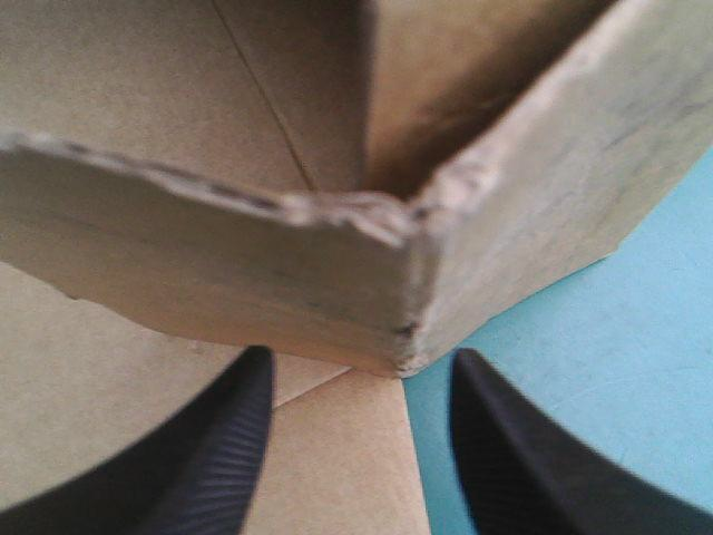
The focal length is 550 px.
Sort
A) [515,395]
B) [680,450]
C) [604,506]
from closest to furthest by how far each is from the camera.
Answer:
[604,506], [515,395], [680,450]

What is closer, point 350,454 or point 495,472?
point 495,472

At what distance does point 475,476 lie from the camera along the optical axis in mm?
92

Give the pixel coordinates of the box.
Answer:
(224, 256)

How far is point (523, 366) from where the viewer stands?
21.8cm

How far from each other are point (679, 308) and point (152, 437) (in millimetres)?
214

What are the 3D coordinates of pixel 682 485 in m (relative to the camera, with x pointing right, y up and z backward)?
(0.119, -0.089, -0.201)

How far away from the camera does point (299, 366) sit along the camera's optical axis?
216 mm

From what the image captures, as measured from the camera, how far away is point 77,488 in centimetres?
6.8

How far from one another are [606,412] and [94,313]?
20.6cm

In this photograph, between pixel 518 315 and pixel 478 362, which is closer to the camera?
pixel 478 362

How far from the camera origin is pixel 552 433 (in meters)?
0.086

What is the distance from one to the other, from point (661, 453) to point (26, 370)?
245mm

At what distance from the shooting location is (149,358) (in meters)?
0.219

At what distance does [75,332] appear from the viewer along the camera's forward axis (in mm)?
224

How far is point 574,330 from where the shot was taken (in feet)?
0.730

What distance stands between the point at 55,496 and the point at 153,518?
1.4 cm

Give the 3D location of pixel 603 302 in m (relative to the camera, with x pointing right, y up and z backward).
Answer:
(0.101, -0.025, -0.226)
